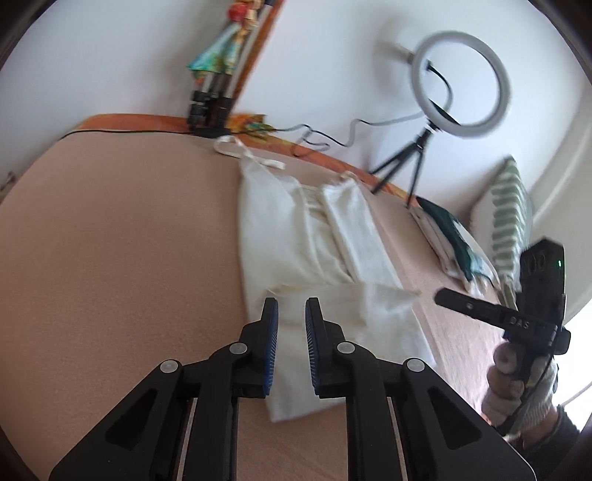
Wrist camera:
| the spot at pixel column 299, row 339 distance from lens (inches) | 6.6 |
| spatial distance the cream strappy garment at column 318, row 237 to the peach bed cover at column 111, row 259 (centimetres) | 22.0 |
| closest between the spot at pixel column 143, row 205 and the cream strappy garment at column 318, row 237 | spot at pixel column 143, row 205 |
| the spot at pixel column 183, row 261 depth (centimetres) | 18.0 |
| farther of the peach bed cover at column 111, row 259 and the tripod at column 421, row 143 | tripod |
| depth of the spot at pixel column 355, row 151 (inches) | 20.0 |
